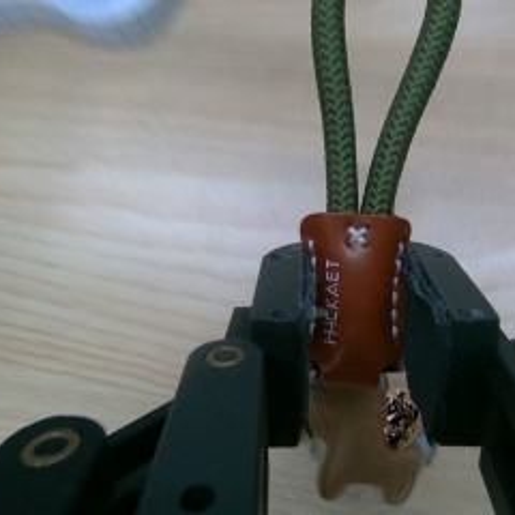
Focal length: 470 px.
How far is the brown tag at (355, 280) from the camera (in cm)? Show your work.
Real size ≈ 3.5 cm
Edges: (355, 213), (355, 383)
Size in pixels = 383 - 213 = 170 px
Depth = focal length × real size / size in pixels = 470 × 3.5 / 170 = 9.7 cm
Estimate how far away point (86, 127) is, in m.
0.20
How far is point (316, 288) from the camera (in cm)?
9.8
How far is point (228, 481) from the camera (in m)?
0.05
